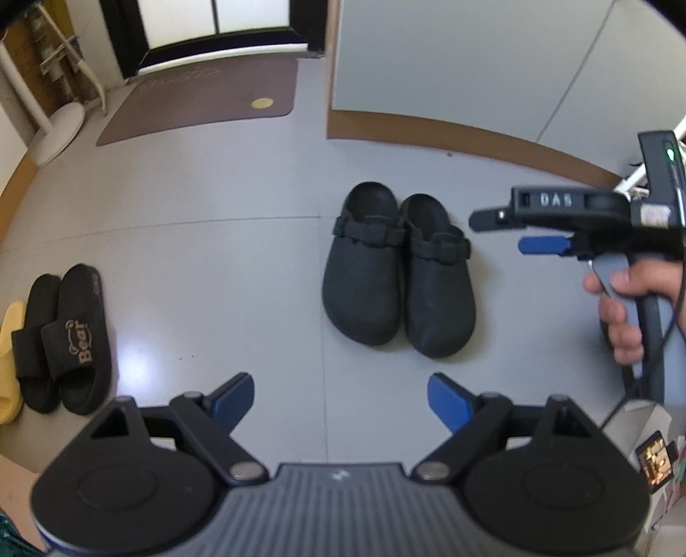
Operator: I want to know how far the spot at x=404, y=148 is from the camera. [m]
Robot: 0.647 m
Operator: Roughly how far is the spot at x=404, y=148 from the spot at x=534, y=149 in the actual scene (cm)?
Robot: 34.2 cm
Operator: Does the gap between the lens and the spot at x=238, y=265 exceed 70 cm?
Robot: no
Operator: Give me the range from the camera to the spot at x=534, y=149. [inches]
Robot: 24.2 in
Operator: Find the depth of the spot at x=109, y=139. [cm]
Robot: 62.9 cm
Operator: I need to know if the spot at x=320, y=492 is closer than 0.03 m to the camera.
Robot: no
